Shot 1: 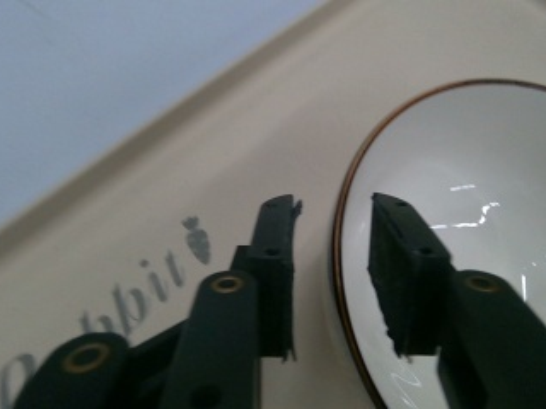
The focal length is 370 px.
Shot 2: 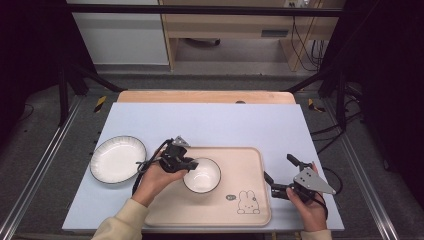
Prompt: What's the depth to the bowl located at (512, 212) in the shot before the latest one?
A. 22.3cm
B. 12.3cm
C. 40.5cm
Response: B. 12.3cm

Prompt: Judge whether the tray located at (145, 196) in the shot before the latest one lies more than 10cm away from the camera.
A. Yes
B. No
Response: A. Yes

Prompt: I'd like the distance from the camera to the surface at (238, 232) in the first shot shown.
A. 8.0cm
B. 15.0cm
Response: B. 15.0cm

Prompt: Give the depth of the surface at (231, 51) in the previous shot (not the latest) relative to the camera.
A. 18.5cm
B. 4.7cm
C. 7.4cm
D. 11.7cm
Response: A. 18.5cm

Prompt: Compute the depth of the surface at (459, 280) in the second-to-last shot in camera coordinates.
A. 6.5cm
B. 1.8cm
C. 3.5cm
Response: A. 6.5cm

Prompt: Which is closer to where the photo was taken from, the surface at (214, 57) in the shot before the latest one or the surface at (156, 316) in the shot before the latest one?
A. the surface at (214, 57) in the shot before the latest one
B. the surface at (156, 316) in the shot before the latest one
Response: B. the surface at (156, 316) in the shot before the latest one

